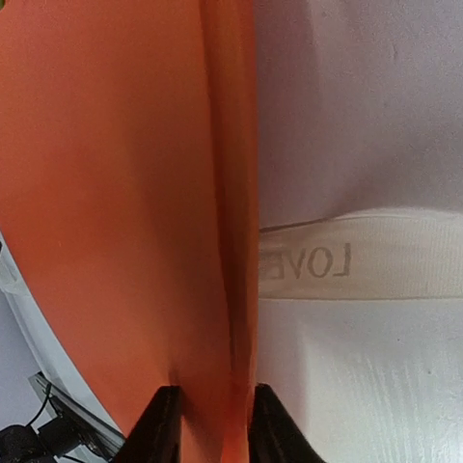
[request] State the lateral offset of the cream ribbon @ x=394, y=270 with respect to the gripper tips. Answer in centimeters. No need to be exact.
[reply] right by 5 cm
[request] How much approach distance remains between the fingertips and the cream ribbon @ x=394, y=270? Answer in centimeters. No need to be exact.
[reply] about 1 cm
